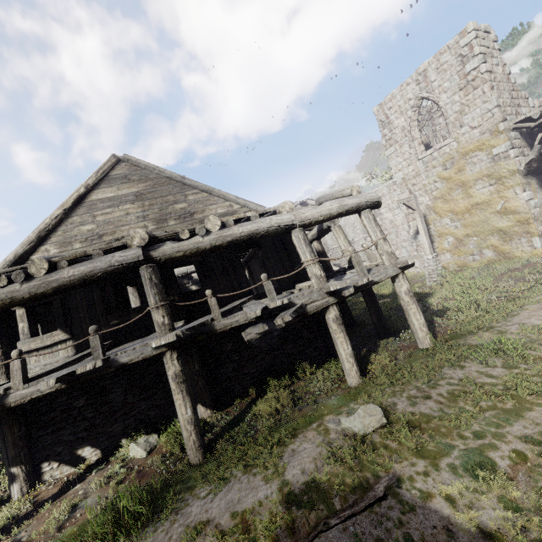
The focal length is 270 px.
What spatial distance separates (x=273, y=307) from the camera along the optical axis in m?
7.06

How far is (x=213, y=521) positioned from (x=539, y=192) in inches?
716

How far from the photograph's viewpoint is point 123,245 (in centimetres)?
689

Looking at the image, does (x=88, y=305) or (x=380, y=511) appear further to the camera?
(x=88, y=305)

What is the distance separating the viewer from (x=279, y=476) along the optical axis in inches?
182

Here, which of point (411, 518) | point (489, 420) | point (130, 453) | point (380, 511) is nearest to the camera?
point (411, 518)

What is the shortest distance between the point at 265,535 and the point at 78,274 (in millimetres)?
6183

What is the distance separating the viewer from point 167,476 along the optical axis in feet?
19.1

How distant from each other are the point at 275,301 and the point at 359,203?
159 inches

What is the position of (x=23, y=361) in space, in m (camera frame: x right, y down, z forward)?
(-5.31, 1.93, 5.80)

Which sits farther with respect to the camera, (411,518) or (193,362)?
(193,362)

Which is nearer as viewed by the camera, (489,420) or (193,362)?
(489,420)

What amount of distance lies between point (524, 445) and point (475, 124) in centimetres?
1509

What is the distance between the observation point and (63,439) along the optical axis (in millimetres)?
7461

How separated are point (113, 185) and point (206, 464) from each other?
8.65m

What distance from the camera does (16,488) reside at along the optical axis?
689 cm

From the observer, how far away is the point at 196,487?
5035 millimetres

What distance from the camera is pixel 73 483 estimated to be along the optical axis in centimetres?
666

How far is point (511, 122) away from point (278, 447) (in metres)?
16.9

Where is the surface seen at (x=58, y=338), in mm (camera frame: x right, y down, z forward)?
(-6131, 1938, 7801)

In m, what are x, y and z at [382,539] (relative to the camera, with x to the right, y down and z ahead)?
(1.30, 3.14, 3.17)

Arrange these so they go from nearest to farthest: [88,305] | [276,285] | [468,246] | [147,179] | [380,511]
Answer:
[380,511] → [88,305] → [147,179] → [276,285] → [468,246]

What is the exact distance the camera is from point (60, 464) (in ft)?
24.2
